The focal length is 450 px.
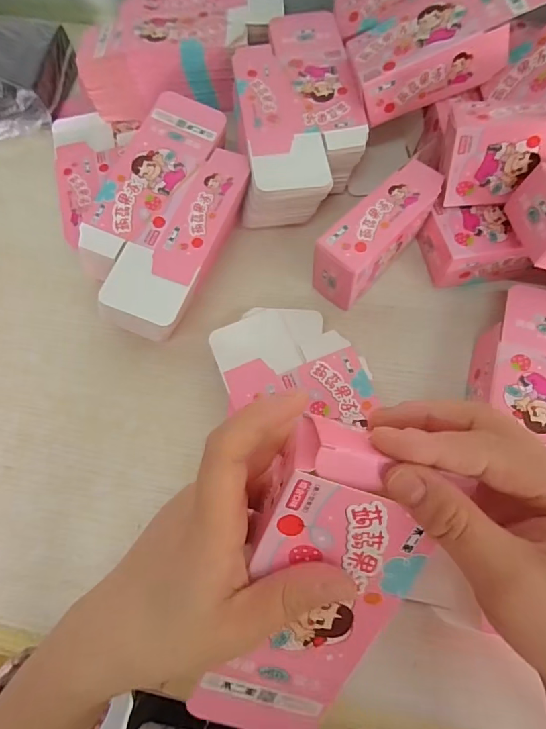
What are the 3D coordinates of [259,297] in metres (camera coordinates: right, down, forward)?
(-0.014, -0.067, 0.440)

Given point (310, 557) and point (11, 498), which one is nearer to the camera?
point (310, 557)

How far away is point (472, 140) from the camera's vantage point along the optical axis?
355mm

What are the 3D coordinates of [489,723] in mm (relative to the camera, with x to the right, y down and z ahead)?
(151, 251, 312)

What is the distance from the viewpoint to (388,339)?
42.0 centimetres

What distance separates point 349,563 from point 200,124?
406 mm

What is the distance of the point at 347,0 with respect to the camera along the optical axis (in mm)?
468

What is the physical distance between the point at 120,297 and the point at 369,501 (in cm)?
27.3

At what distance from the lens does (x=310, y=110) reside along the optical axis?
1.381ft

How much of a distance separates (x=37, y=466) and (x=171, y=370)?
0.142m

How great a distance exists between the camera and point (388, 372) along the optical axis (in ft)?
1.341

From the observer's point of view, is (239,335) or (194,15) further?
(194,15)

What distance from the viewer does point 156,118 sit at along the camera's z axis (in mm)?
422

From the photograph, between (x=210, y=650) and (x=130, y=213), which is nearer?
(x=210, y=650)

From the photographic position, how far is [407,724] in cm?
31.4

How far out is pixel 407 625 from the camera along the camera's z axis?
0.334 m

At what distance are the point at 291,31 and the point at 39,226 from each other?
13.11 inches

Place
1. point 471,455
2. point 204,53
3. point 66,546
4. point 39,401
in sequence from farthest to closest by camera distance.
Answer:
point 204,53 → point 39,401 → point 66,546 → point 471,455

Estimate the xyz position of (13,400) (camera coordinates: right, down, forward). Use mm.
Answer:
(-240, 33, 411)

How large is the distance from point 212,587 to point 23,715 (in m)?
0.118

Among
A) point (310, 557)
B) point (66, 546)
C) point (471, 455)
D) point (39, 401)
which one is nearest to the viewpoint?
point (471, 455)

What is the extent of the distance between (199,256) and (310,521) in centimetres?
26.4

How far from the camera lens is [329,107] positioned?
42.2 cm
